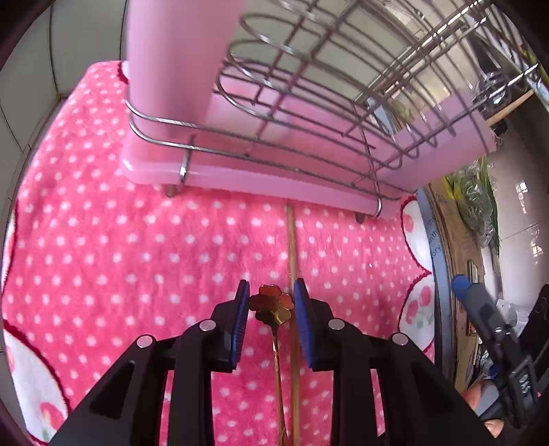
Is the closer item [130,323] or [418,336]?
[130,323]

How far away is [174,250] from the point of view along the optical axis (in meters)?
0.134

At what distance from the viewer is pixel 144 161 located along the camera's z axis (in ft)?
0.364

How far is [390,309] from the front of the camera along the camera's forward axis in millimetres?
201

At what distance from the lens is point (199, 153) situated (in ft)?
0.404

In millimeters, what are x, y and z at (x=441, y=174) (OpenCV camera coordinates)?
(157, -54, 145)

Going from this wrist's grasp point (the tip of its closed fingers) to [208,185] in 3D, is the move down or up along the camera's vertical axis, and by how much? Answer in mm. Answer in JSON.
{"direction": "up", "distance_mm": 66}

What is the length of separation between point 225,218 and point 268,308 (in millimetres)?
75

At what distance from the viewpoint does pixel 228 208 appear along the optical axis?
161mm

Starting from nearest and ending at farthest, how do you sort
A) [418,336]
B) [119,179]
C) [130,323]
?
1. [130,323]
2. [119,179]
3. [418,336]

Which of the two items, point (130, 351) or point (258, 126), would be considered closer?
point (130, 351)

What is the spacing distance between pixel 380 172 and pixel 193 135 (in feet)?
0.534

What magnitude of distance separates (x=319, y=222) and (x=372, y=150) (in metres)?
0.106

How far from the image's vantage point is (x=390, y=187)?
18.2 centimetres

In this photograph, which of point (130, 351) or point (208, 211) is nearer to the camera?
point (130, 351)

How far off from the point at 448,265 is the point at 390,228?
18.1 cm

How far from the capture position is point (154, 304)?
11.6 cm

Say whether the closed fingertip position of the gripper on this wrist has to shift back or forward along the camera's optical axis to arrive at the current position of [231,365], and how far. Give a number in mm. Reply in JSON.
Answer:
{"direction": "back", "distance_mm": 65}

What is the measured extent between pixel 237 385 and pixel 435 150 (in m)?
0.236

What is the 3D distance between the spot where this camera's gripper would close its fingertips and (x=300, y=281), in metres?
0.022

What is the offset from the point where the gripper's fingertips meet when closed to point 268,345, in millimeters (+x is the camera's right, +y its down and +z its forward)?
(-3, 48, 10)

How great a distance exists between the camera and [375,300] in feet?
0.636

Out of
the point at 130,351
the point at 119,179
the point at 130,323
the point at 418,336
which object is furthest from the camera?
the point at 418,336

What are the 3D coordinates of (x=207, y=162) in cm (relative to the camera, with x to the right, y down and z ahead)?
(-4.2, -4.5, 12.5)

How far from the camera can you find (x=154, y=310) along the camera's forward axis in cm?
11.5

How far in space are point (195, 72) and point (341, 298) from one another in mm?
197

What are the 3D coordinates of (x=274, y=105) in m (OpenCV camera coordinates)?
(0.001, -0.065, 0.094)
